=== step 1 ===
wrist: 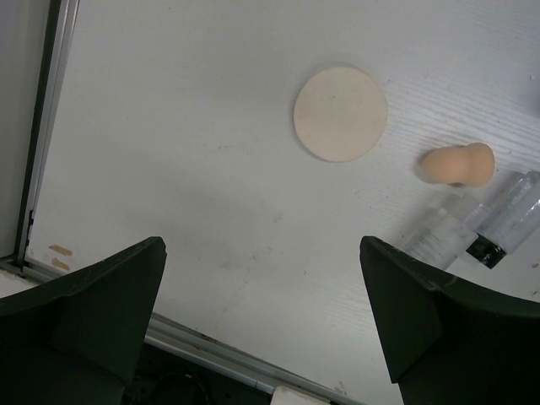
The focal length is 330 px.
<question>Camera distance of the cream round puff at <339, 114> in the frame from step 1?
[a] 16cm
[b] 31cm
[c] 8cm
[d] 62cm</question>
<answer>b</answer>
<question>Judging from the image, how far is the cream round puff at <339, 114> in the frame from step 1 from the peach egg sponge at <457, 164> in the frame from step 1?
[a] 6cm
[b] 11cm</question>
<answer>b</answer>
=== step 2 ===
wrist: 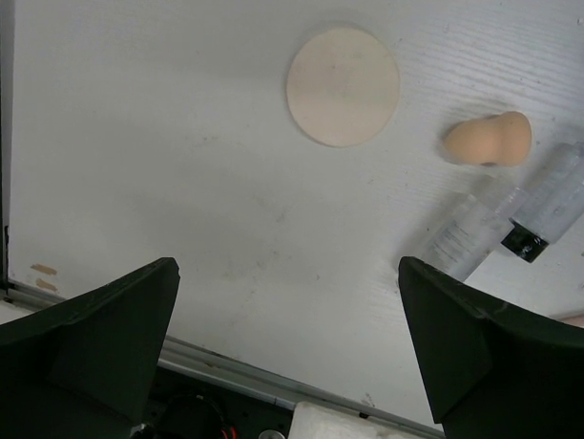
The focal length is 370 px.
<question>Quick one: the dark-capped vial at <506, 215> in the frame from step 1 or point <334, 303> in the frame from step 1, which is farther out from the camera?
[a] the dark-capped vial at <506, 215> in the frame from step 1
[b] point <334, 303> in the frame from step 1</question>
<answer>b</answer>
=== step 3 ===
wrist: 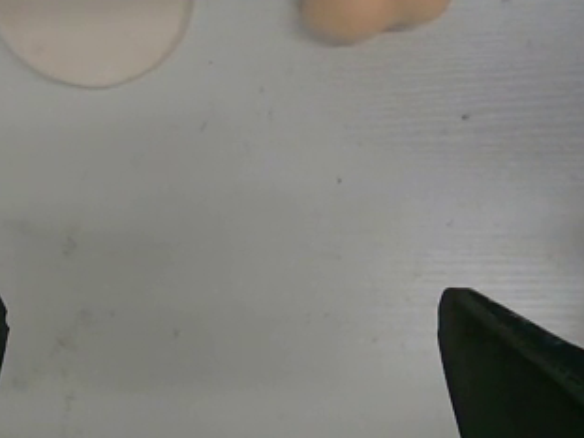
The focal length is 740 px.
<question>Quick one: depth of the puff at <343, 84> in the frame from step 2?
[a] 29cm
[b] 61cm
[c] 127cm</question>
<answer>a</answer>
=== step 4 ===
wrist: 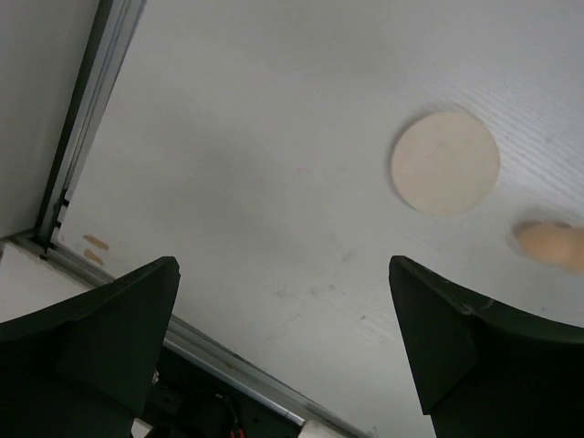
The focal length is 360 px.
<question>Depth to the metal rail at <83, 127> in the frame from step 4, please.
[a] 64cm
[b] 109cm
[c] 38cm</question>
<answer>c</answer>
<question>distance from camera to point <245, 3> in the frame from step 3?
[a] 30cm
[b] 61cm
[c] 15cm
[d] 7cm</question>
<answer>a</answer>
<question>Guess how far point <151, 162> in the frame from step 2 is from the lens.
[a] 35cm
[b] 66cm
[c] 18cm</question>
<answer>a</answer>
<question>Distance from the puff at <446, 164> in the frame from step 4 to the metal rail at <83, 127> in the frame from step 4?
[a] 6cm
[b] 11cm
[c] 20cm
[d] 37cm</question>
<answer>d</answer>
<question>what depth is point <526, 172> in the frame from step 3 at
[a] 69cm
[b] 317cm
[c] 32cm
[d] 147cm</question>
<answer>c</answer>
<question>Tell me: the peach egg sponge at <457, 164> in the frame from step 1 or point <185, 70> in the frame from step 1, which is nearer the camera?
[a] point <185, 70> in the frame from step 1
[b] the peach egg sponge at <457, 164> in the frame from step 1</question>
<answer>b</answer>
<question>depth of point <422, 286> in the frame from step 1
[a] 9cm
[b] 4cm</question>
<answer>a</answer>
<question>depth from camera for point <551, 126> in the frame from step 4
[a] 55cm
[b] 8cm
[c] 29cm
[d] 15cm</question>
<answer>c</answer>
